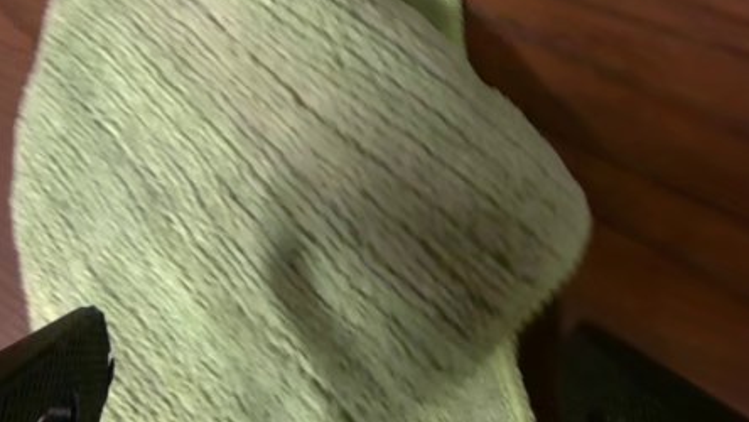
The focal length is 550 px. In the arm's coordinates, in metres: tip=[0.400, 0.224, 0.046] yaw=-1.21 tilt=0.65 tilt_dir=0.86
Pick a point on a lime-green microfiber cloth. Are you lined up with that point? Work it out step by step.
Lime-green microfiber cloth: pixel (306, 208)
Where the gripper would land if lowered straight down: (367, 337)
Offset right in the picture ≈ -0.014 m
Offset up in the picture ≈ 0.027 m
Picture right, in the arm's axes = (cos(yaw), sin(yaw)) = (cos(-1.21), sin(-1.21)) = (0.353, -0.936)
Picture up, in the arm's axes = (-sin(yaw), cos(yaw)) = (0.936, 0.353)
Move = offset right × picture right + offset up × picture up = -0.014 × (0.353, -0.936) + 0.027 × (0.936, 0.353) = (0.020, 0.023) m
Goal = tip + move = (0.400, 0.224) + (0.020, 0.023) = (0.420, 0.247) m
Length of the move = √(0.020² + 0.023²) = 0.030 m
Lined up (within 0.02 m)? 0.030 ≥ 0.02, so no
